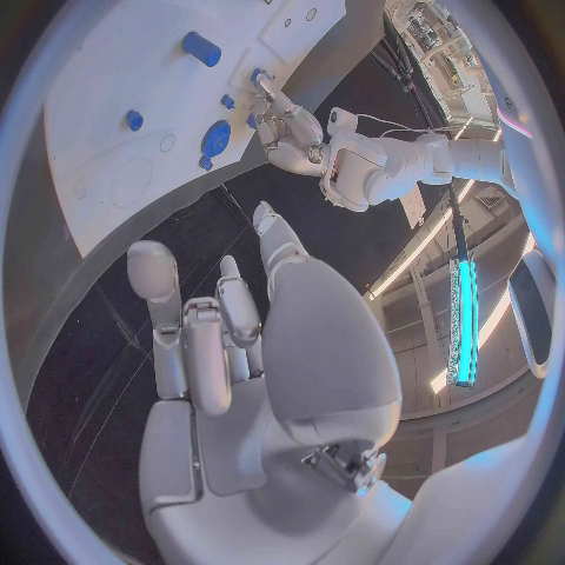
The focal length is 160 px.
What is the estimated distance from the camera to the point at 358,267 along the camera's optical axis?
1.063 metres

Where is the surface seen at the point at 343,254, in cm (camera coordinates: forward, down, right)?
(104.5, -15.4, 46.1)

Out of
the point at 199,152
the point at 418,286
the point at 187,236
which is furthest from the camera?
the point at 418,286

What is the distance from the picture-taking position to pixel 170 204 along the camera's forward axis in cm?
25.2

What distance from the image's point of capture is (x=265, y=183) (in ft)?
3.059

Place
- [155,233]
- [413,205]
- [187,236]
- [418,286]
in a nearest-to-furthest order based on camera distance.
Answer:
[155,233] < [187,236] < [413,205] < [418,286]

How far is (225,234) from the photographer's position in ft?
2.748

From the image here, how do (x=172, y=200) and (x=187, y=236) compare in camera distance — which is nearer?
(x=172, y=200)

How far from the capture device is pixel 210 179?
13.06 inches

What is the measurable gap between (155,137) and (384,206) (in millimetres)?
1231

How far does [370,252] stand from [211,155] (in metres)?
1.120

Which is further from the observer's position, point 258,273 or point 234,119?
point 258,273

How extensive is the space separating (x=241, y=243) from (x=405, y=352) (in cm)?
315.5

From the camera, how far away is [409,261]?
1794 mm

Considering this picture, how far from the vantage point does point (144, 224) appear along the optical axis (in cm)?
21.4

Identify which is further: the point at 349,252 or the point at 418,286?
the point at 418,286

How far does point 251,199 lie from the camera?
95.9 cm

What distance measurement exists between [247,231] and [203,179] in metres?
0.621

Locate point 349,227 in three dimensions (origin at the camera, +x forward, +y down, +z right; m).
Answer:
(0.990, -0.298, 0.489)

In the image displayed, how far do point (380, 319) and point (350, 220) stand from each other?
209.0cm

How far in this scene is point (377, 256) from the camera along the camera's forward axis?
1.029 meters

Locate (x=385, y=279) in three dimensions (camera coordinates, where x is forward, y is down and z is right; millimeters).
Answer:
(2084, -33, 1649)

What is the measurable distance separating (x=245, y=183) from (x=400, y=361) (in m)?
3.268
